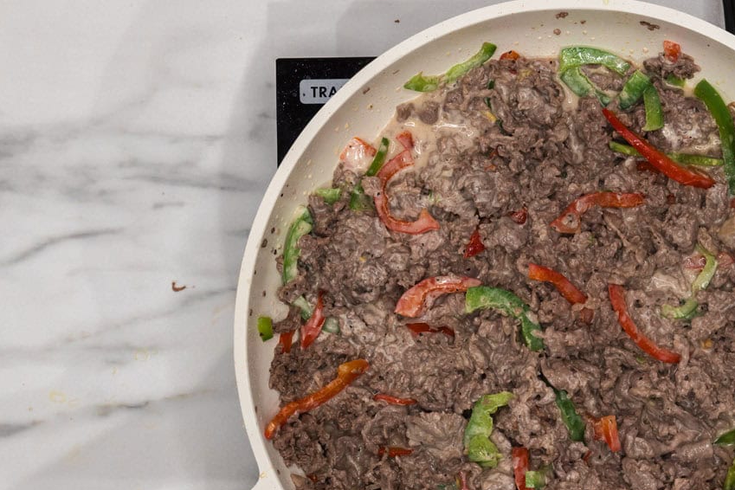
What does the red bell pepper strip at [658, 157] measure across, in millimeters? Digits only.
7

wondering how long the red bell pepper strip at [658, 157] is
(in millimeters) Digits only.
59

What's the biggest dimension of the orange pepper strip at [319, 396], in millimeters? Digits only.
56

